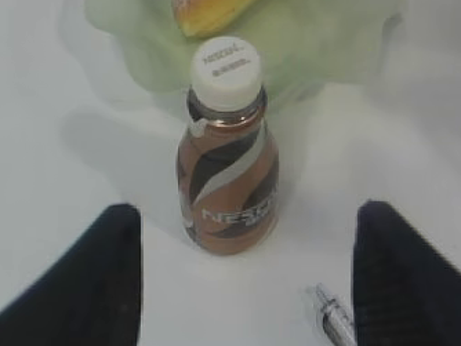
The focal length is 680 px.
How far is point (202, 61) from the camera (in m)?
0.296
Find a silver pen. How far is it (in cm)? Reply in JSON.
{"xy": [334, 319], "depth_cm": 38.7}
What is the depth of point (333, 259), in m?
0.415
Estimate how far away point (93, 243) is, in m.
0.100
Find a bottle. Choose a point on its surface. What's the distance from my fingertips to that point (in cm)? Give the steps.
Where the fingertips would meet: at (248, 251), depth ≈ 12.0 cm
Bottle: at (227, 157), depth ≈ 32.9 cm
Forward = object depth - fingertip depth = 32.9 - 12.0 = 20.9 cm
Right of the fingertips ≈ -0.7 cm
Down from the fingertips ≈ 1.0 cm
Distance = √(forward² + right² + down²) = √(20.9² + (-0.7)² + 1.0²) = 20.9 cm
